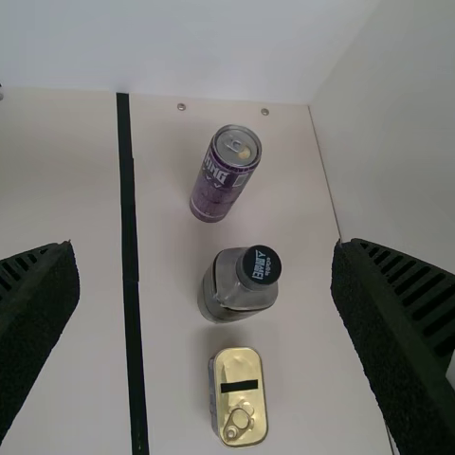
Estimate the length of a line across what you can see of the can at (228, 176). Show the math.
Real size ≈ 5.4 cm
Edge pixels: (202, 165), (246, 183)
Size in pixels = √((246 − 202)² + (183 − 165)²) = 48 px
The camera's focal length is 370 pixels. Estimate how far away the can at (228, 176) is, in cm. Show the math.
Distance = focal length × real size ÷ size in pixels = 370 × 5.4 ÷ 48 = 41.6 cm
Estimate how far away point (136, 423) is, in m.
0.410
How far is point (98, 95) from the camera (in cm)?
55.2
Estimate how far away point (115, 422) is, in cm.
40.5
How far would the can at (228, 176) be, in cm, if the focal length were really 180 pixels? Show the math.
Distance = focal length × real size ÷ size in pixels = 180 × 5.4 ÷ 48 = 20.3 cm
